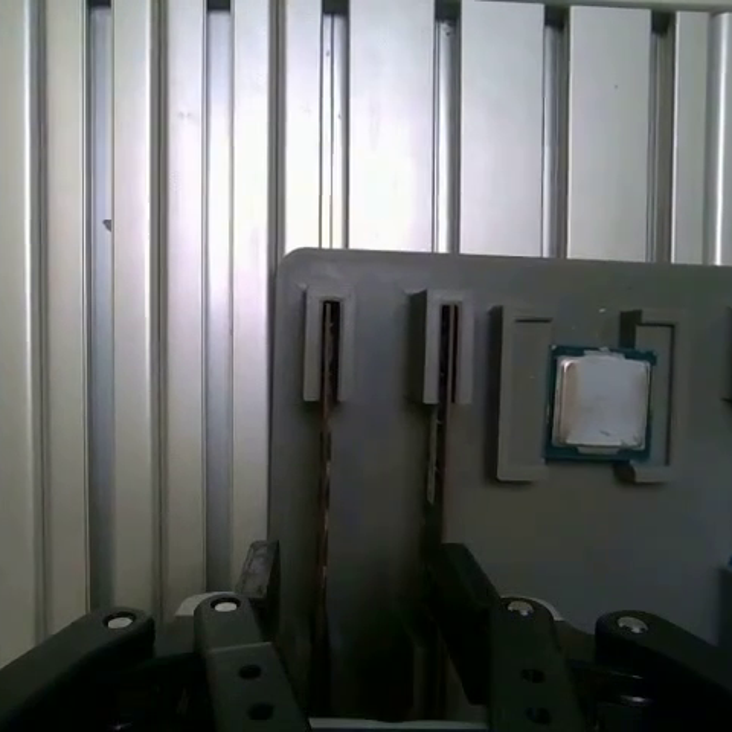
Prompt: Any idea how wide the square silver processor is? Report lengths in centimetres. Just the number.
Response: 3.2

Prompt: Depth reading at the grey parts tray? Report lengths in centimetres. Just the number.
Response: 20.9

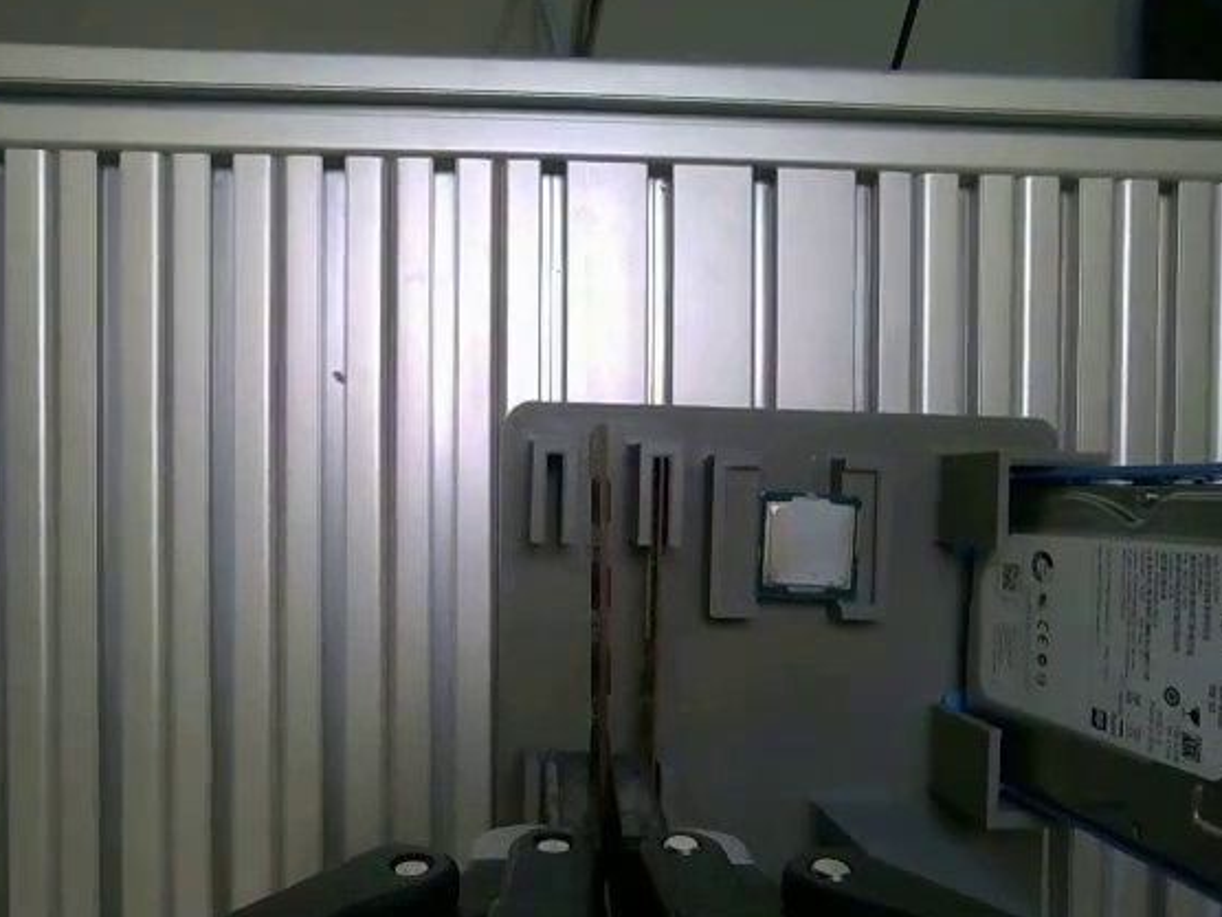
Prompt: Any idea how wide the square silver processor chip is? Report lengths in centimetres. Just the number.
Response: 3.3

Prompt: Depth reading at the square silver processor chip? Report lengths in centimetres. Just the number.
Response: 30.2

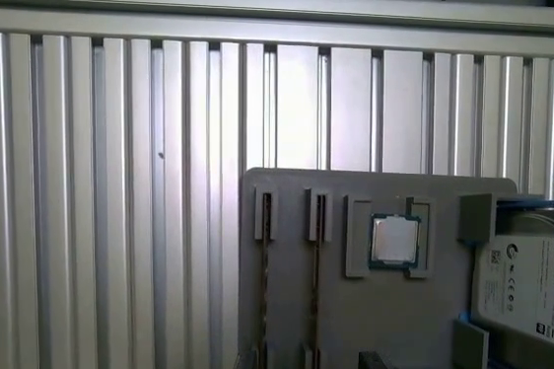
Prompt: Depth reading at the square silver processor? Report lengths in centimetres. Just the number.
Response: 27.2

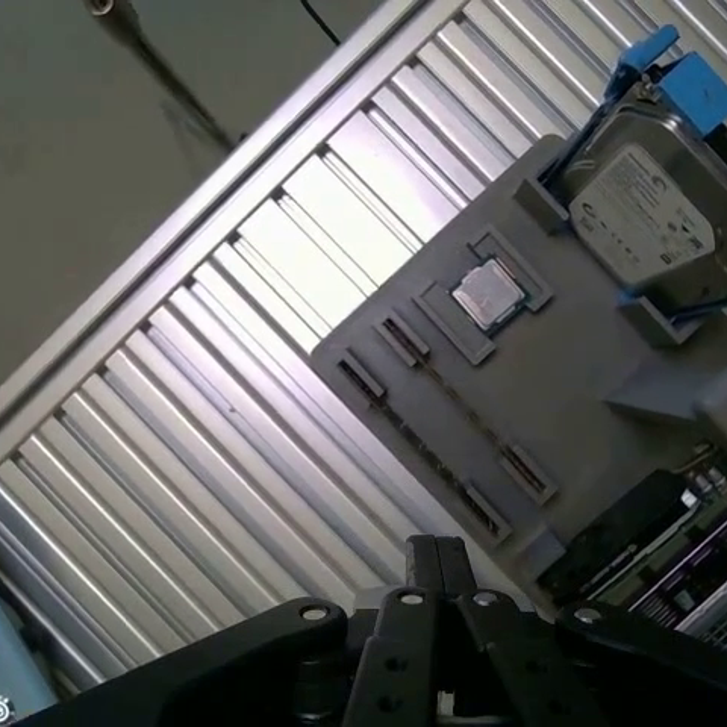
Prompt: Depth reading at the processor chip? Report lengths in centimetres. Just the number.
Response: 35.3

